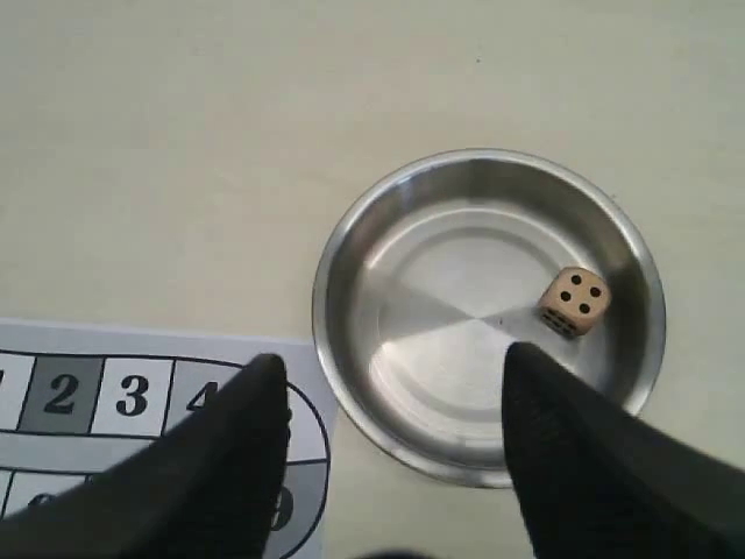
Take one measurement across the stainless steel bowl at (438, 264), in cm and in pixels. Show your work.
Actual span ~ 17.8 cm
Edge pixels: (336, 394), (633, 225)
Span in pixels = sqrt((633 - 336)**2 + (394 - 225)**2) = 342 px
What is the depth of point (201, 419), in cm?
8.7
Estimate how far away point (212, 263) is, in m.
0.373
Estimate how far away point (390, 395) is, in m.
0.328
